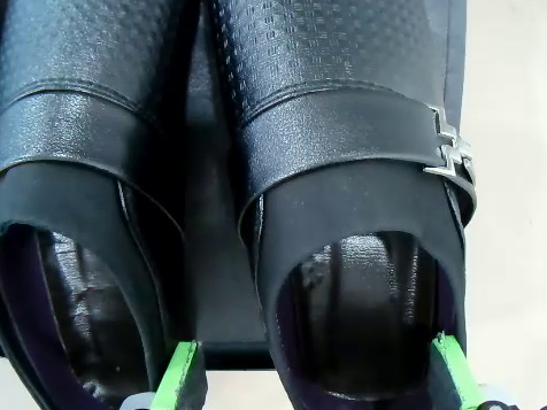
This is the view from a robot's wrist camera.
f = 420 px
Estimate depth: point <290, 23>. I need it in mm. 122mm from the camera.
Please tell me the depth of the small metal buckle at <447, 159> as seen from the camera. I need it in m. 0.110m from the camera.
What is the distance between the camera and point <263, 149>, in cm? Close to 11.5cm.
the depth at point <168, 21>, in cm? Estimated at 12.9cm.
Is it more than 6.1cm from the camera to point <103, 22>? yes
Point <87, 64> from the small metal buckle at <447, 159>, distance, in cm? ~10.9cm
